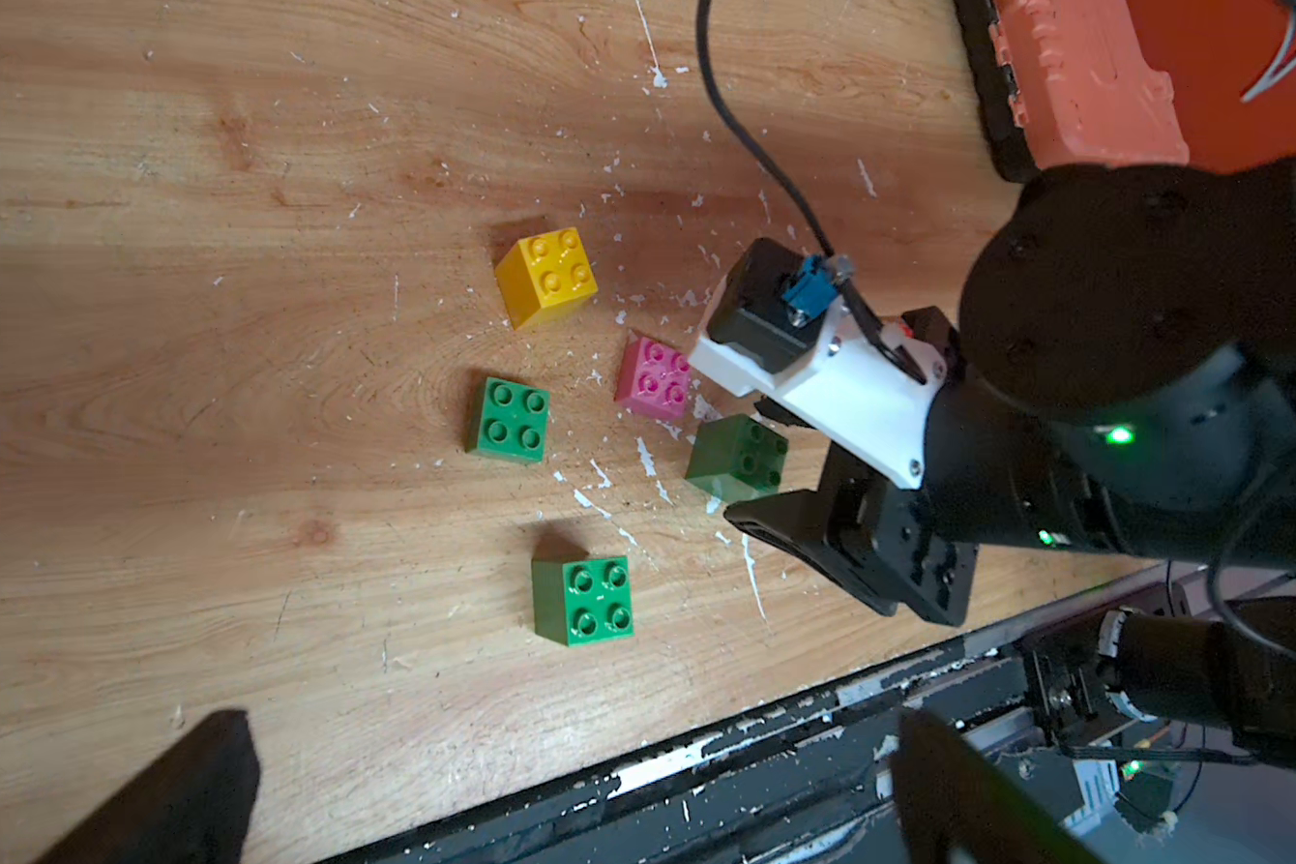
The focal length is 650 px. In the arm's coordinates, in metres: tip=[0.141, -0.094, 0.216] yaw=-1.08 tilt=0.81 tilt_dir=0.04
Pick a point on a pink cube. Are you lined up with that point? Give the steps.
Pink cube: pixel (651, 386)
Where the gripper would land if it went straight down: (370, 616)
Gap right in the image ≈ 0.128 m
Gap up in the image ≈ 0.099 m
Image right, in the arm's axes = (cos(yaw), sin(yaw)) = (cos(-1.08), sin(-1.08)) = (0.471, -0.882)
Image up, in the arm's axes = (-sin(yaw), cos(yaw)) = (0.882, 0.471)
Move = gap right * image right + gap up * image up = 0.128 * (0.471, -0.882) + 0.099 * (0.882, 0.471) = (0.148, -0.066) m
Target = tip + move = (0.141, -0.094) + (0.148, -0.066) = (0.289, -0.160) m
Length of the move = sqrt(0.148^2 + (-0.066)^2) = 0.162 m
Lined up (within 0.02 m)? 0.162 >= 0.02, so no
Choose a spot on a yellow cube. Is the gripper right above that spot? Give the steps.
Yellow cube: pixel (548, 285)
Where the gripper would land if it went straight down: (370, 616)
Gap right in the image ≈ 0.064 m
Gap up in the image ≈ 0.134 m
Image right, in the arm's axes = (cos(yaw), sin(yaw)) = (cos(-1.08), sin(-1.08)) = (0.471, -0.882)
Image up, in the arm's axes = (-sin(yaw), cos(yaw)) = (0.882, 0.471)
Move = gap right * image right + gap up * image up = 0.064 * (0.471, -0.882) + 0.134 * (0.882, 0.471) = (0.148, 0.007) m
Target = tip + move = (0.141, -0.094) + (0.148, 0.007) = (0.289, -0.087) m
Length of the move = sqrt(0.148^2 + 0.007^2) = 0.148 m
Lined up (within 0.02 m)? 0.148 >= 0.02, so no
